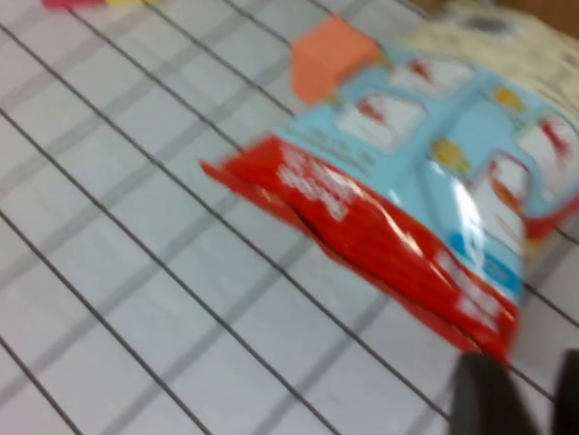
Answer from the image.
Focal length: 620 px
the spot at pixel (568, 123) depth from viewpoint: 28.5 centimeters
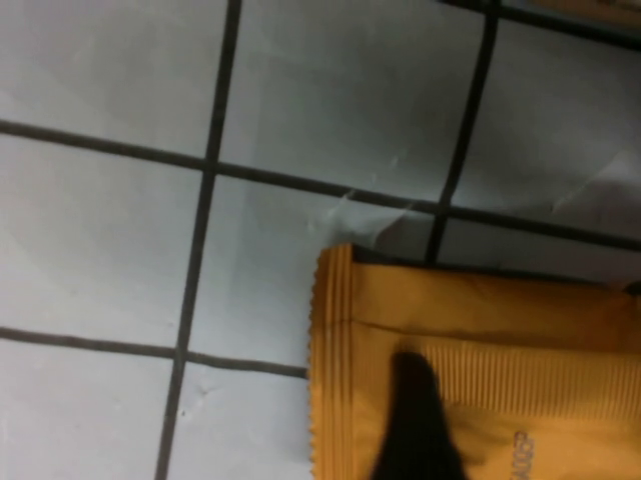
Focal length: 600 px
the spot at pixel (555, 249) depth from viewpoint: 14.0 centimeters
